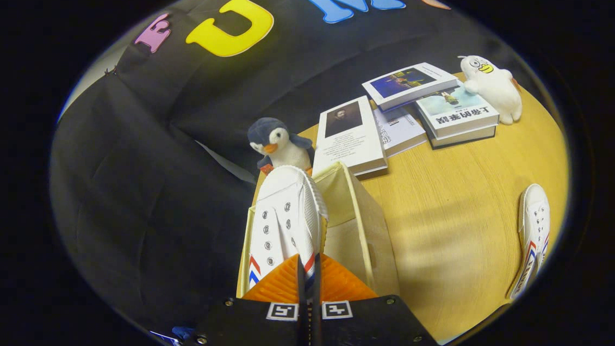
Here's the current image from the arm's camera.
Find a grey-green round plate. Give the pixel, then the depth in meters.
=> Not found
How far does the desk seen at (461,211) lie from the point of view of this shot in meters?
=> 0.215 m
